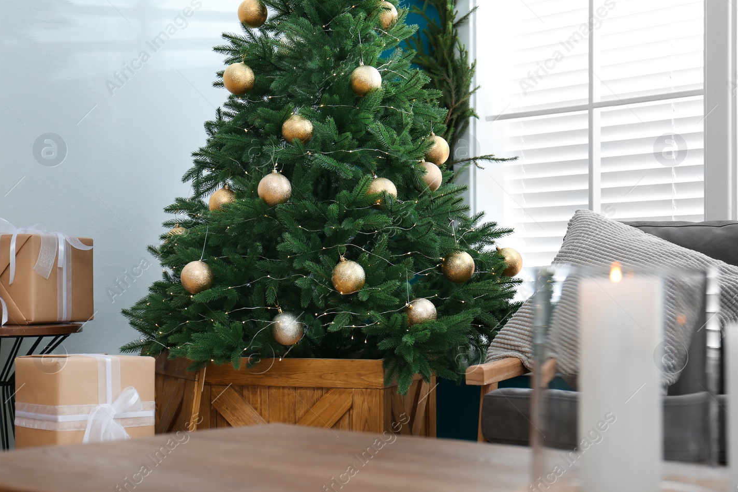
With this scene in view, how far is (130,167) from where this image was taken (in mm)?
2822

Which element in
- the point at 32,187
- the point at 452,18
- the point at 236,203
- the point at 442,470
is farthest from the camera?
the point at 452,18

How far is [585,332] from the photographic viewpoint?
39 cm

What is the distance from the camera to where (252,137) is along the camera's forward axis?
2.11 m

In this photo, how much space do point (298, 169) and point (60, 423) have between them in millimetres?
885

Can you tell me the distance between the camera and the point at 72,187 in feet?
8.55

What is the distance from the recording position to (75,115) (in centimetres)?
262

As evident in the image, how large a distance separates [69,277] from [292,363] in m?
0.78

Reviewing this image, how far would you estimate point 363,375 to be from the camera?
6.10 ft

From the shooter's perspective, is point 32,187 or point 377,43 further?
point 32,187

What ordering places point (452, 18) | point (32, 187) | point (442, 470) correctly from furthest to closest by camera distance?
point (452, 18) → point (32, 187) → point (442, 470)

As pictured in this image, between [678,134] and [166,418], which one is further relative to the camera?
[678,134]

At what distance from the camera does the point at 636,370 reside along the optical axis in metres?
0.37

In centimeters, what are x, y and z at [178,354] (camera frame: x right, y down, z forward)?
(-50, 29, 183)

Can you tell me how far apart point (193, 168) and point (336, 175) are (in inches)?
19.6

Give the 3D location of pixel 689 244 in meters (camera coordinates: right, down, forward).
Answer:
(0.88, 0.00, 1.91)

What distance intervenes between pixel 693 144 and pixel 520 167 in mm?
706

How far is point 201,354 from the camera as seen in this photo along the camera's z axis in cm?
179

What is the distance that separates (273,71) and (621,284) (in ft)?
6.32

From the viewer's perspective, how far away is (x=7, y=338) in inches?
93.2

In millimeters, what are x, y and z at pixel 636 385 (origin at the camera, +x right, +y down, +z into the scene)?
(143, 75, 373)

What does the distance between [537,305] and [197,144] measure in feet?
9.41

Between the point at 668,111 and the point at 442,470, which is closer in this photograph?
the point at 442,470
